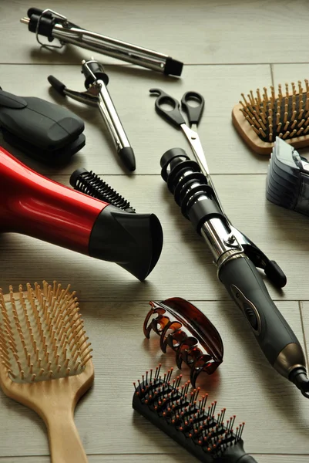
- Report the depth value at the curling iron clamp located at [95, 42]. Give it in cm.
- Approximately 117.2 centimetres.
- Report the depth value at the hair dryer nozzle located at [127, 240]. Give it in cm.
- Approximately 94.3 centimetres.
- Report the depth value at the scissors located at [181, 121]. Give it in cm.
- Approximately 111.0 centimetres.
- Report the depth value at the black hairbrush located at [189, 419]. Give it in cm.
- Approximately 85.0 centimetres.
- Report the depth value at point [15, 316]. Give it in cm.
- Approximately 89.6 centimetres.
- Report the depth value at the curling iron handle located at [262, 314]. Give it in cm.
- Approximately 89.5 centimetres.
